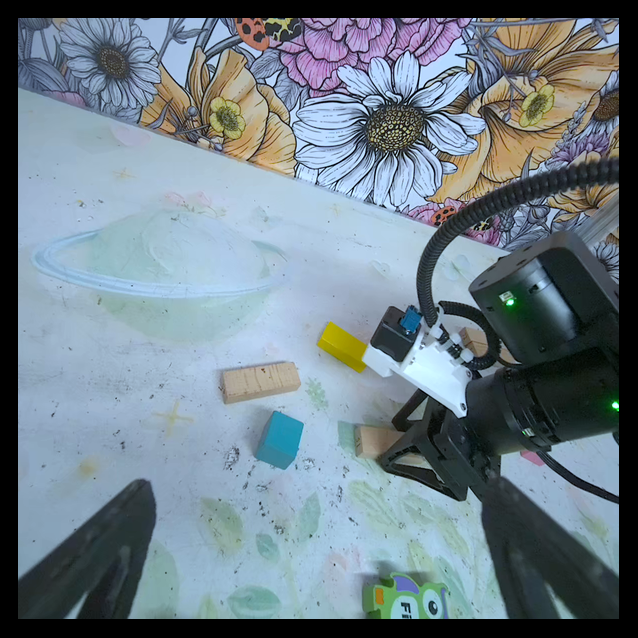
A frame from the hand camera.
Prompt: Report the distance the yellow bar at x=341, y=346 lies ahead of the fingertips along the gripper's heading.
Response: For the fingertips to be even with the yellow bar at x=341, y=346, the arm must advance 10.6 in.

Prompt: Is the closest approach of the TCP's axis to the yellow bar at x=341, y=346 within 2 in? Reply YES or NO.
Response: NO

